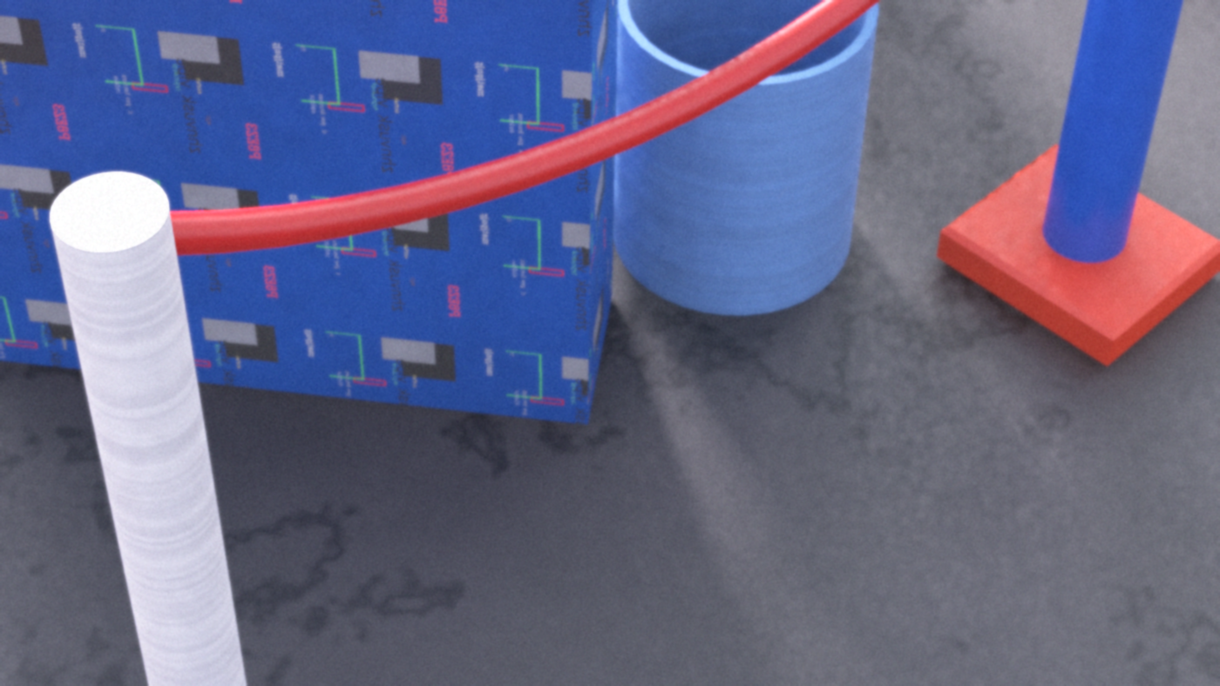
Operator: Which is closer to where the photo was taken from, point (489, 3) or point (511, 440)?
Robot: point (489, 3)
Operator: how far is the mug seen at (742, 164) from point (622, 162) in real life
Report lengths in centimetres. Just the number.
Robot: 5
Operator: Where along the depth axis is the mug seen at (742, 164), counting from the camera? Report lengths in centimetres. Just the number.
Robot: 69
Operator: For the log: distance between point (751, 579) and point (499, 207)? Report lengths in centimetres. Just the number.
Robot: 13
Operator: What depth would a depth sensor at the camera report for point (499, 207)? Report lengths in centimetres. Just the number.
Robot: 65
